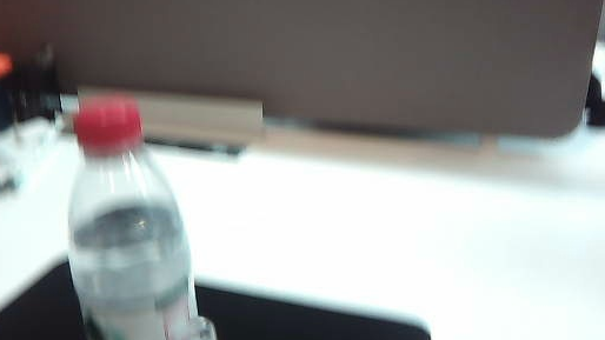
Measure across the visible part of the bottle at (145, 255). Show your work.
Real size ≈ 6.0 cm
Edges: (72, 273), (188, 245)
Apparent size = √((188 - 72)² + (273 - 245)²) = 119 px
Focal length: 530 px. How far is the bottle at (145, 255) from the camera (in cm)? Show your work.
Distance = focal length × real size / apparent size = 530 × 6.0 / 119 = 26.7 cm
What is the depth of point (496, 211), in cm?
58.6
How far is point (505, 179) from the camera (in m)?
0.655
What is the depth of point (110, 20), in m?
0.910
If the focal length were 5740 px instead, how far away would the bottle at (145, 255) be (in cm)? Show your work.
Distance = focal length × real size / apparent size = 5740 × 6.0 / 119 = 289.4 cm
